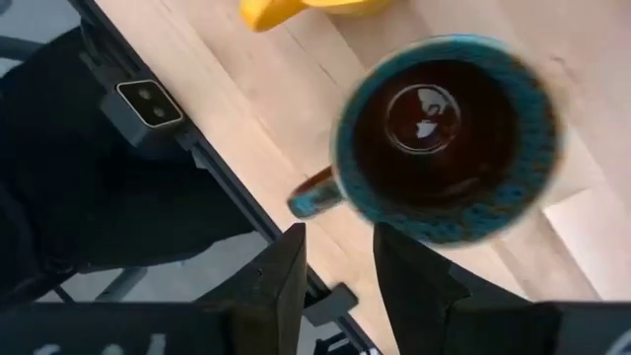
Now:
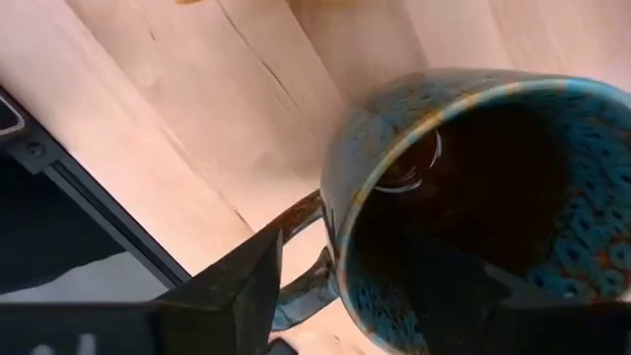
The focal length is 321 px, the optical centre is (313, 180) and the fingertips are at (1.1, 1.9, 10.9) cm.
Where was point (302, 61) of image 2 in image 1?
[345, 61]
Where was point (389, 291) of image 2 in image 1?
[396, 210]
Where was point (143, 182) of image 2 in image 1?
[246, 155]
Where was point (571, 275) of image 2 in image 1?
[518, 184]
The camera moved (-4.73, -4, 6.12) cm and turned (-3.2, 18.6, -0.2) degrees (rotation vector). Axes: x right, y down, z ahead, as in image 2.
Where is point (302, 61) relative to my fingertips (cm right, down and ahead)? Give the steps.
Same point in image 1: (345, 61)
Lens distortion: small
With the camera's turn undone = (345, 61) rotated by (3.2, -18.6, 0.2) degrees = (239, 37)
Disparity in x = 239 − 302 = -63 px
Pixels from centre = 239 − 313 = -74 px
Depth = (focal length × move right − pixels from centre × move ahead) ÷ disparity = (321 × (-4.73) − (-74) × 6.12) ÷ (-63) = (-1518.33 − (-452.88)) ÷ (-63) = -1065.45 ÷ (-63) = 16.9 cm
Right of the camera = (x − centre x) × depth ÷ focal length = (302 − 313) × 16.9 ÷ 321 = -0.6 cm
Down from the camera = (y − centre y) × depth ÷ focal length = (61 − 180) × 16.9 ÷ 321 = -6.3 cm
Offset = (right, down, depth) − fingertips = (-0.6, -6.3, 16.9) − (1.1, 1.9, 10.9) = (-1.7, -8.2, 6.0) cm
If I closed now, would that point be between the fingertips? no
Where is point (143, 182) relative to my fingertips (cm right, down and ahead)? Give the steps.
Same point in image 1: (246, 155)
Lens distortion: small
With the camera's turn undone = (246, 155) rotated by (3.2, -18.6, 0.2) degrees = (124, 132)
Disparity in y = 132 − 182 = -50 px
Pixels from centre = 132 − 180 = -48 px
Depth = (focal length × move down − pixels from centre × move ahead) ÷ disparity = (321 × (-4) − (-48) × 6.12) ÷ (-50) = (-1284 − (-293.76)) ÷ (-50) = -990.24 ÷ (-50) = 19.8 cm
Right of the camera = (x − centre x) × depth ÷ focal length = (143 − 313) × 19.8 ÷ 321 = -10.5 cm
Down from the camera = (y − centre y) × depth ÷ focal length = (182 − 180) × 19.8 ÷ 321 = 0.1 cm
Offset = (right, down, depth) − fingertips = (-10.5, 0.1, 19.8) − (1.1, 1.9, 10.9) = (-11.6, -1.8, 8.9) cm
If I closed now, would that point be between the fingertips? no
